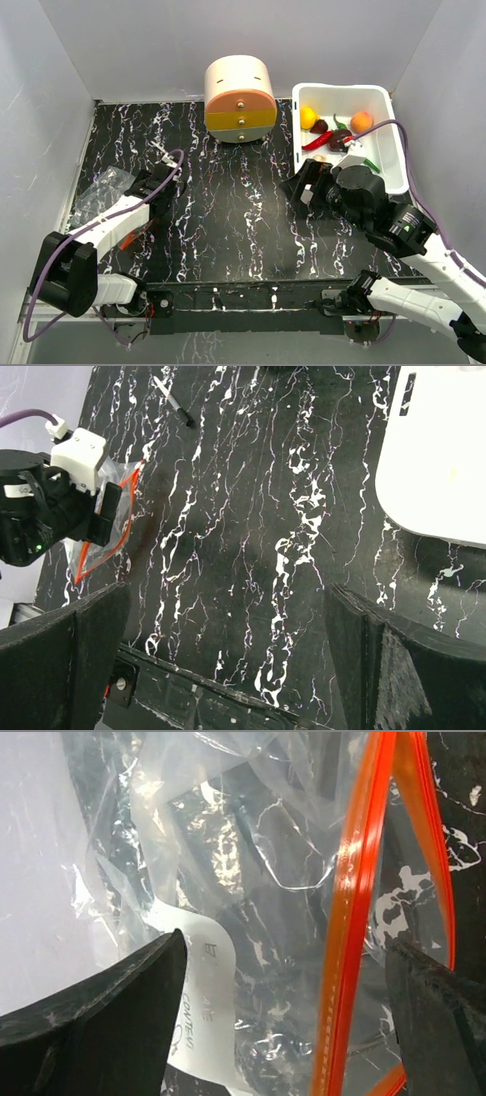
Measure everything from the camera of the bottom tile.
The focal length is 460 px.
How far off are the gripper fingertips from the zipper at (365, 872)?
[A] 9 centimeters
[B] 4 centimeters
B
